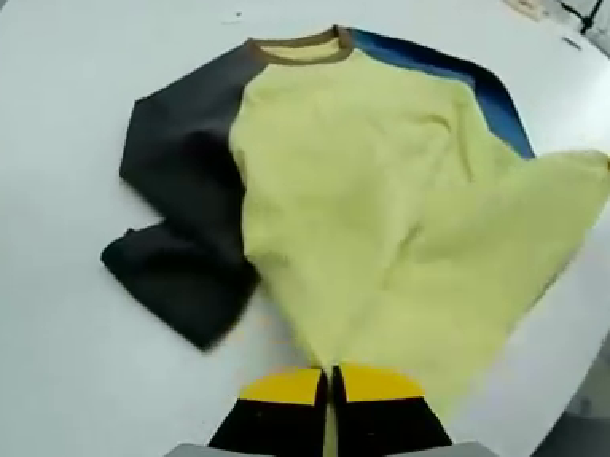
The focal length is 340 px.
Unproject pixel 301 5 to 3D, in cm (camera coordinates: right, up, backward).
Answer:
(-1.1, 35.1, -45.1)

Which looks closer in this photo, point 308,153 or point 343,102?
point 308,153

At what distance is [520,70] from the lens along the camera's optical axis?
0.49m

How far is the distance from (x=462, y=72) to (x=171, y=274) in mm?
425

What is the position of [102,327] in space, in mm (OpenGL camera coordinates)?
(-127, -62, -177)

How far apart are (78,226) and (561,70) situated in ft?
3.09

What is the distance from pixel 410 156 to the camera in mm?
286

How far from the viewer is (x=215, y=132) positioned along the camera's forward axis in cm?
25.8

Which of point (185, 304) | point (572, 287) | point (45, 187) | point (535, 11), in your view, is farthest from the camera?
point (535, 11)

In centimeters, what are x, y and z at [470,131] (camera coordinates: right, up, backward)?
(17.3, 10.2, -31.5)

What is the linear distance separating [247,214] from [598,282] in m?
0.35

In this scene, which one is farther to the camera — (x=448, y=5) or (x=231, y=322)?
(x=448, y=5)

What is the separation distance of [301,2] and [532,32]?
2.490ft

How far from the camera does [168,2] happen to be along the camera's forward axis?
0.41 metres

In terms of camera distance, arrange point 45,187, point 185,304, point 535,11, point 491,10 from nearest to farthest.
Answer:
point 185,304, point 45,187, point 491,10, point 535,11

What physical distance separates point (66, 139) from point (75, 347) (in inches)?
7.46

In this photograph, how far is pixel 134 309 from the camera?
18.7 cm

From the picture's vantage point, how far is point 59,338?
0.17 meters

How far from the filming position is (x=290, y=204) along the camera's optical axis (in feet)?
0.73

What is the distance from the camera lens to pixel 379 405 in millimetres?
83

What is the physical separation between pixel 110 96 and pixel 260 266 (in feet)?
0.80

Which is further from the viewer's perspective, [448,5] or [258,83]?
[448,5]

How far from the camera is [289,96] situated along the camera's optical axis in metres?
0.30
